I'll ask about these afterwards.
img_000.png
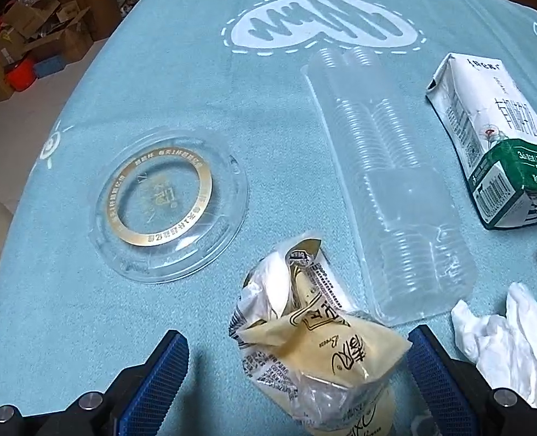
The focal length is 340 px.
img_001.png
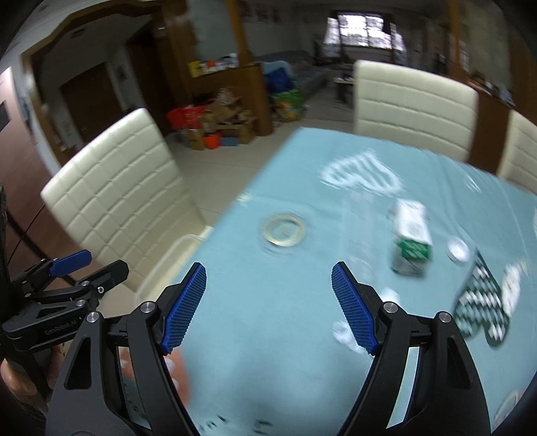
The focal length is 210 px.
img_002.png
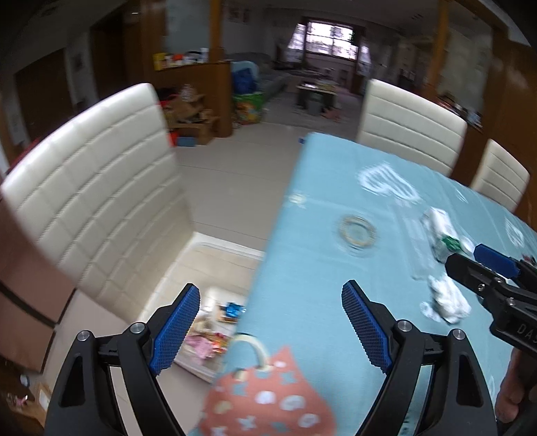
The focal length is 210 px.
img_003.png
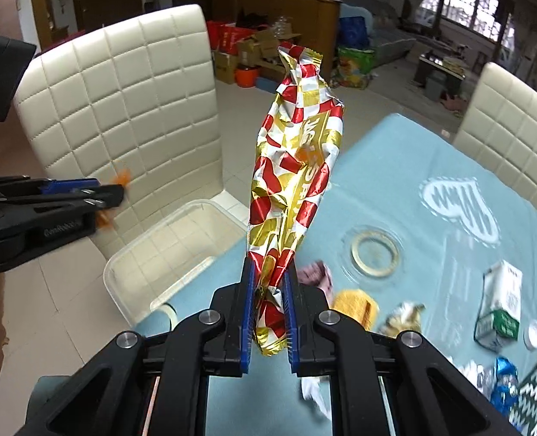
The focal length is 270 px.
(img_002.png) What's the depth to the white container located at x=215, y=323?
Approximately 47.5 centimetres.
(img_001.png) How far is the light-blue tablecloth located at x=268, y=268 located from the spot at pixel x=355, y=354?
The distance is about 15.9 centimetres.
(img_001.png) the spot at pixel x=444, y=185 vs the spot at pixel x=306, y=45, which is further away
The spot at pixel x=306, y=45 sits farther back.
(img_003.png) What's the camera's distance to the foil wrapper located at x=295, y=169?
About 12.8 centimetres from the camera.
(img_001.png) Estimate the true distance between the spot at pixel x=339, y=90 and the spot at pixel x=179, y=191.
302.4 centimetres
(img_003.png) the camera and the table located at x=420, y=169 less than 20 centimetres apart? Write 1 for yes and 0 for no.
0
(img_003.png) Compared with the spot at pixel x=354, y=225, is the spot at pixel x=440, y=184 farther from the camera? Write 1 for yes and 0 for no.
1
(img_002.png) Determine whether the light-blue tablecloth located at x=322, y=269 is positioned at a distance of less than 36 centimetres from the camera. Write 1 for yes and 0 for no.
1
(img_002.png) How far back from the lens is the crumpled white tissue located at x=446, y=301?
I'd estimate 20.3 centimetres.
